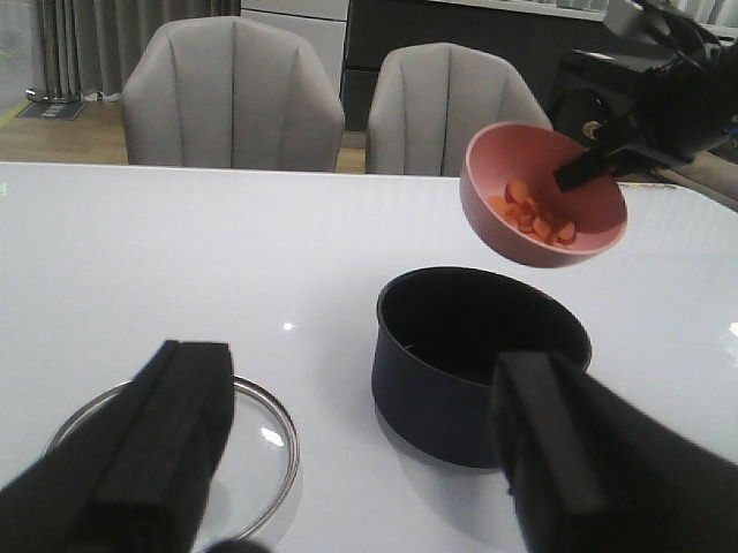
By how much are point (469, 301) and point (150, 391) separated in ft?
1.462

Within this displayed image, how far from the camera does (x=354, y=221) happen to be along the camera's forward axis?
80.3cm

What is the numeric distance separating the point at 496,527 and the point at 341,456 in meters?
0.118

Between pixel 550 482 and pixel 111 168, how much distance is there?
0.894 meters

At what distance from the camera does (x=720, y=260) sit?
0.834m

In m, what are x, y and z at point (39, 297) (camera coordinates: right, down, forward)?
(-0.320, 0.043, 0.557)

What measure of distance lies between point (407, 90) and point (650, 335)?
81.9cm

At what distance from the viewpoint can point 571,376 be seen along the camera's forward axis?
0.343 ft

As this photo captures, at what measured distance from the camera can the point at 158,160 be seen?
112.8 cm

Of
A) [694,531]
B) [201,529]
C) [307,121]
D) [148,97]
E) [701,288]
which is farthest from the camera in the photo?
[307,121]

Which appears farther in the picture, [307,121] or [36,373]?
[307,121]

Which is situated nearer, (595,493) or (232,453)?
(595,493)

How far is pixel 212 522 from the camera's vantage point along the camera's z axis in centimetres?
37.2

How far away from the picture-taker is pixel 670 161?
0.420m

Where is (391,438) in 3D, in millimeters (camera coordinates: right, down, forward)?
(17, 145, 448)

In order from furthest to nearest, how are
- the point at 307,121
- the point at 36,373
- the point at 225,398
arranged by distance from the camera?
the point at 307,121, the point at 36,373, the point at 225,398

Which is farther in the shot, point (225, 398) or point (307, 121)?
point (307, 121)

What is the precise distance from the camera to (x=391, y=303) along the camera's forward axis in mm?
493

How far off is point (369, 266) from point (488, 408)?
0.324m

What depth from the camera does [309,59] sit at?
1219 millimetres

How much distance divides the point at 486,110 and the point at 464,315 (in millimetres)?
904

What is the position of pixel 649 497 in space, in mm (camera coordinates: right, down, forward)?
(38, 33, 79)

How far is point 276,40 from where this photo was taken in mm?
1209
